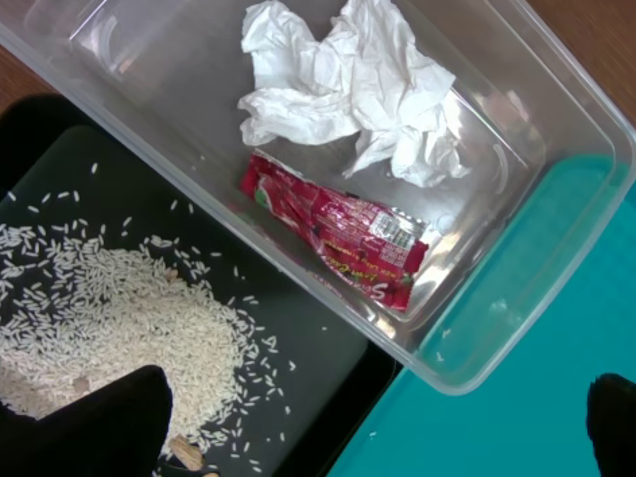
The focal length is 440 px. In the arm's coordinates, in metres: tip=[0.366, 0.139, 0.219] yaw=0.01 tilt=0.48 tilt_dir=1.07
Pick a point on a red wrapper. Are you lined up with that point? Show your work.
Red wrapper: at (363, 236)
Where the gripper would land: (317, 291)
Error right in the image ≈ 0.039 m
Error up in the image ≈ 0.025 m
Image right, in the arm's axes = (cos(yaw), sin(yaw)) = (cos(0.01), sin(0.01)) = (1.000, 0.010)
Image up, in the arm's axes = (-sin(yaw), cos(yaw)) = (-0.010, 1.000)
Move = error right × image right + error up × image up = 0.039 × (1.000, 0.010) + 0.025 × (-0.010, 1.000) = (0.039, 0.025) m
New position = tip + move = (0.366, 0.139) + (0.039, 0.025) = (0.405, 0.164) m
Length of the move = √(0.039² + 0.025²) = 0.046 m
Lined up (within 0.02 m)? 0.046 ≥ 0.02, so no
